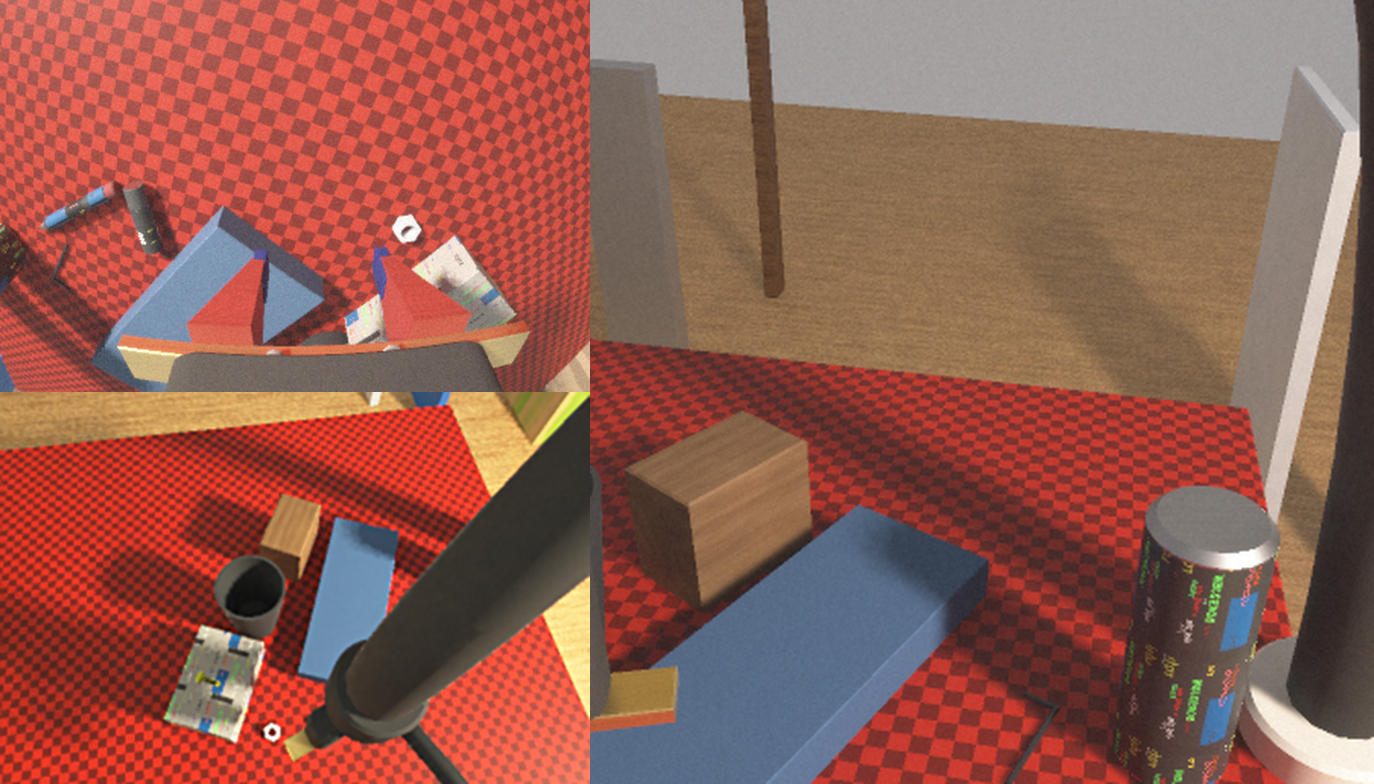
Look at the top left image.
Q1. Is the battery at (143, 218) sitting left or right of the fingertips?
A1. left

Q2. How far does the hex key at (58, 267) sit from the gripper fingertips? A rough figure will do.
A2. 9 in

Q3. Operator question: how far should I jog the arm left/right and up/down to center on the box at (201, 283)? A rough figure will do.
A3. left by 3 in, down by 2 in

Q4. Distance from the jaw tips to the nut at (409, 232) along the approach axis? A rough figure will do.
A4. 3 in

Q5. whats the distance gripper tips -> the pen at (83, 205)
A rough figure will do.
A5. 7 in

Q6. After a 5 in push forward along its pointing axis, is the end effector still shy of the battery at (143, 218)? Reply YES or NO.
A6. NO

